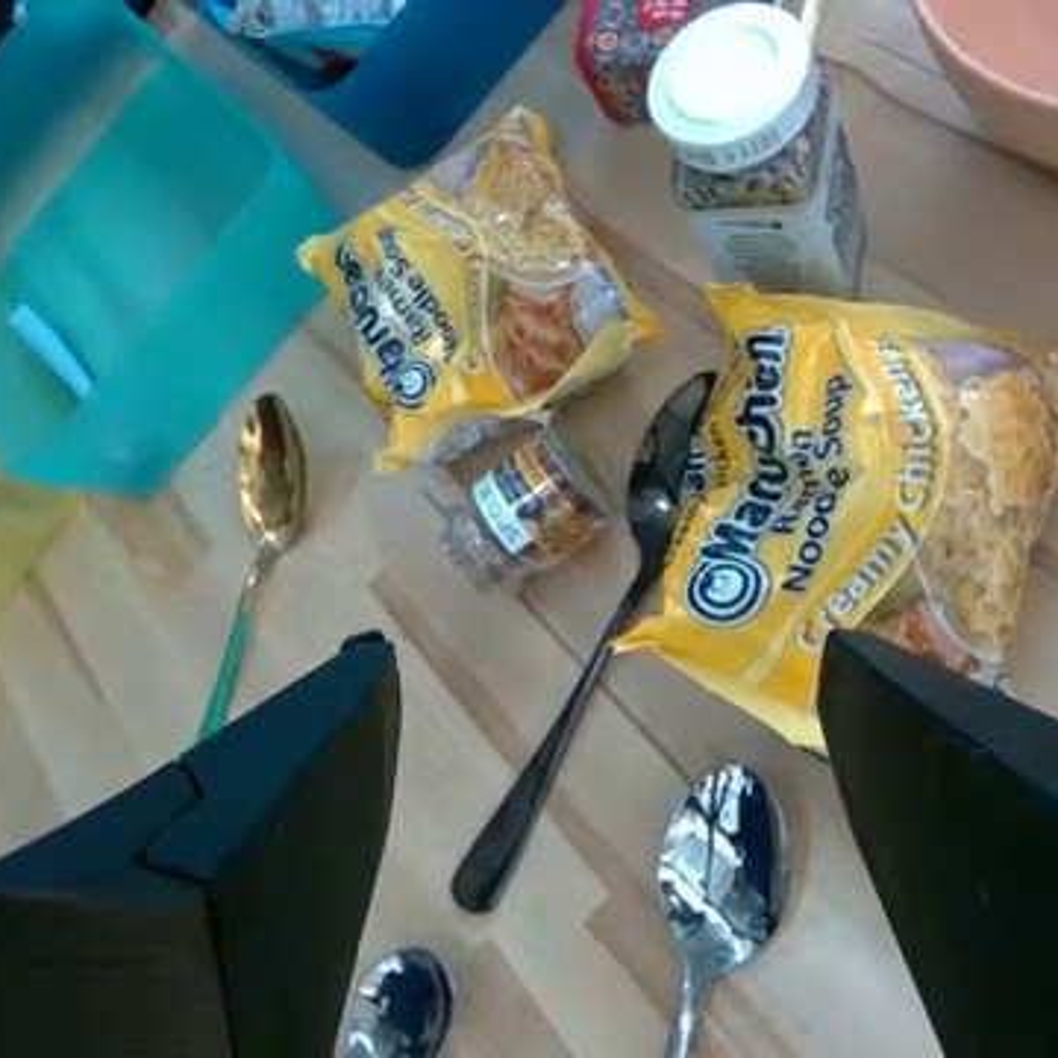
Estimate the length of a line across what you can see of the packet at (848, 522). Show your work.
Actual size ≈ 13.1 cm
Endpoints: (793, 738), (904, 308)
Size in pixels = √((904 − 793)² + (738 − 308)²) = 444 px
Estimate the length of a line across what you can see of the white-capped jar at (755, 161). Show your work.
Actual size ≈ 5.0 cm
Endpoints: (674, 186), (843, 136)
Size in pixels = √((843 − 674)² + (186 − 136)²) = 176 px
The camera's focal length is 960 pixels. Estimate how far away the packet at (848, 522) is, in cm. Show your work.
Depth = focal length × actual size ÷ size in pixels = 960 × 13.1 ÷ 444 = 28.3 cm
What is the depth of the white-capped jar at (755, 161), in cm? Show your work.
Depth = focal length × actual size ÷ size in pixels = 960 × 5.0 ÷ 176 = 27.3 cm
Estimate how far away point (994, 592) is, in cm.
25.2
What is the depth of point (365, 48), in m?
0.43
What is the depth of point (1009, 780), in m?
0.07
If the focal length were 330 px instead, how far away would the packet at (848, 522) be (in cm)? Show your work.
Depth = focal length × actual size ÷ size in pixels = 330 × 13.1 ÷ 444 = 9.7 cm
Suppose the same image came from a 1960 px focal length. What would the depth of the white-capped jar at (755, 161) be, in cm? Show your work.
Depth = focal length × actual size ÷ size in pixels = 1960 × 5.0 ÷ 176 = 55.7 cm
